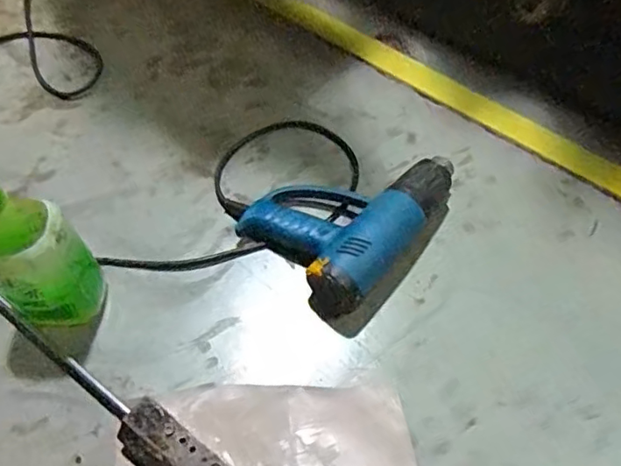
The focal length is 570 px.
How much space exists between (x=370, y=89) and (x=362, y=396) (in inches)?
17.47

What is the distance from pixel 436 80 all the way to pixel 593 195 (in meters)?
0.274

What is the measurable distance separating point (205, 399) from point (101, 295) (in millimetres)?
171

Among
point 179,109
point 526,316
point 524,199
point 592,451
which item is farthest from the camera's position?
point 179,109

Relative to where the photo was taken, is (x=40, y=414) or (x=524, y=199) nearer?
(x=40, y=414)

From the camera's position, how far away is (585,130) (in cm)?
83.7

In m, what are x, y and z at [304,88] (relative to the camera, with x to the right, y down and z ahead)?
(-0.009, -0.211, 0.837)

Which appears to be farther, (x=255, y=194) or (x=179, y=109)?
(x=179, y=109)

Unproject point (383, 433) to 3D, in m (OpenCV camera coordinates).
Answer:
(0.076, 0.208, 0.596)

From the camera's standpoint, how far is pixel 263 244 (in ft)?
2.291

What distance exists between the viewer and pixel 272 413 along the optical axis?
604 mm

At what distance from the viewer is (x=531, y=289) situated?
2.220ft

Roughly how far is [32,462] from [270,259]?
32.9 centimetres

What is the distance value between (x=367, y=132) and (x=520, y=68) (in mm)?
286

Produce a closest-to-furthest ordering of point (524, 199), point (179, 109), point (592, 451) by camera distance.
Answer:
point (592, 451)
point (524, 199)
point (179, 109)

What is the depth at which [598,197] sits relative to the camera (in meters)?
0.746

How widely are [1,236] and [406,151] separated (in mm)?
498

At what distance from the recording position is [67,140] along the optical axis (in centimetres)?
78.9

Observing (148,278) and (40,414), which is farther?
(148,278)

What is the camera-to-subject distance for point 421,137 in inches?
30.83

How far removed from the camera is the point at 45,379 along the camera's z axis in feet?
2.049

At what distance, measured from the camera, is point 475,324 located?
0.657m

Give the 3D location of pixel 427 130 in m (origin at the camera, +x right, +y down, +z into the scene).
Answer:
(0.161, -0.140, 0.787)
